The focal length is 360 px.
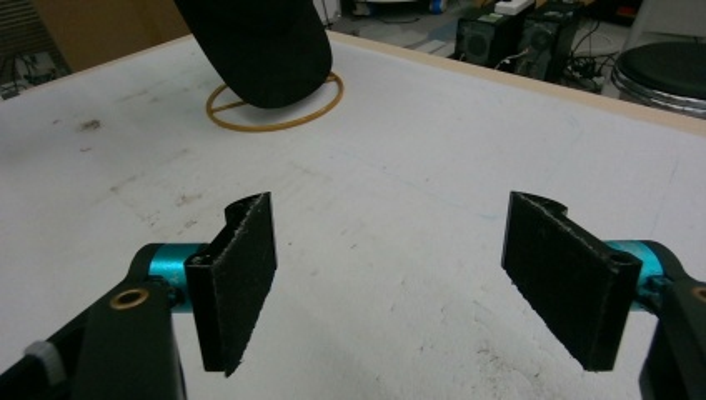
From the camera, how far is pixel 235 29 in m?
0.335

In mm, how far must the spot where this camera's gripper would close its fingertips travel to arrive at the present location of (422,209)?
157

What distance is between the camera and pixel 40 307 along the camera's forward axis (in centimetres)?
22.6

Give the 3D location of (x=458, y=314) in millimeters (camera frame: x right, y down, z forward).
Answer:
(59, 64, 201)

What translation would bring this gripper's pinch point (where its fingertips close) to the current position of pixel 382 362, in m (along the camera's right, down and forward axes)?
(0.006, 0.077, 0.072)

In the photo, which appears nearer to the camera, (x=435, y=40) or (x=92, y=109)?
(x=92, y=109)

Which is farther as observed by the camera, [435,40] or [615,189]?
[435,40]

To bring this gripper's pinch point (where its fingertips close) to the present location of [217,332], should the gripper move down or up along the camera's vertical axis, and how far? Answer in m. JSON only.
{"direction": "down", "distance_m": 0.020}

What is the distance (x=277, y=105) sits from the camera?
1.207 feet

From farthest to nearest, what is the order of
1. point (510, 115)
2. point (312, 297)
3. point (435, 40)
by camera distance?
1. point (435, 40)
2. point (510, 115)
3. point (312, 297)

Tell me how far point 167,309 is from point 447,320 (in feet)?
0.548

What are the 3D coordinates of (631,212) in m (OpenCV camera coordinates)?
(0.191, 0.009, 0.246)

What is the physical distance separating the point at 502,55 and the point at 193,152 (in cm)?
154.0

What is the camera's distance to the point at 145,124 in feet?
1.296

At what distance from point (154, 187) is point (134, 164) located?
52 millimetres

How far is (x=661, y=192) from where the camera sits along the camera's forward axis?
0.846 ft

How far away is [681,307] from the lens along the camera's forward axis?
0.061m

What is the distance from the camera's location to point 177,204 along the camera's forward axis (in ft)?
0.950

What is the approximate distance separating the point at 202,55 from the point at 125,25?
136.9 cm

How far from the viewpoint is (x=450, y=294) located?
21.1cm

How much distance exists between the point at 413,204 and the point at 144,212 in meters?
0.211

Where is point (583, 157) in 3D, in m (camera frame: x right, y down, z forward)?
(0.189, -0.034, 0.294)

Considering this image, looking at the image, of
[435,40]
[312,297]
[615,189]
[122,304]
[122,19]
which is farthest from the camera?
[435,40]

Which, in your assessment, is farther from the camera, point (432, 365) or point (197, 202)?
point (197, 202)

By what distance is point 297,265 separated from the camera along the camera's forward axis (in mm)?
234

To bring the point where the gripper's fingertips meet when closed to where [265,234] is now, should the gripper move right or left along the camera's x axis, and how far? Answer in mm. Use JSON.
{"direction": "left", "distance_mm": 34}

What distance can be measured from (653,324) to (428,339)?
0.386 ft
